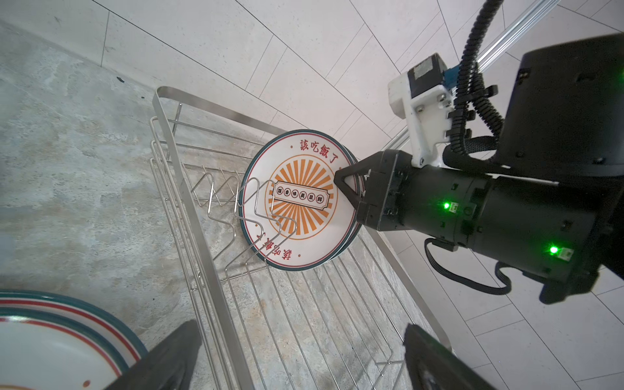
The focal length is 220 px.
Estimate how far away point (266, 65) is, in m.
0.478
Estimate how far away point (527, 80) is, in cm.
11.6
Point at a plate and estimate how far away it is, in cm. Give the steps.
Position in the image: (300, 159)
Endpoints: (293, 131), (301, 270)
Apparent size = sqrt((301 - 293)^2 + (270 - 131)^2) = 139 px
Physical size: about 18.4 cm
Depth = focal length * physical size / apparent size = 220 * 18.4 / 139 = 29.1 cm
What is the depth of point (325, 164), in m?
0.303
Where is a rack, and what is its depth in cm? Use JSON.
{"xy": [306, 329], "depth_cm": 31.0}
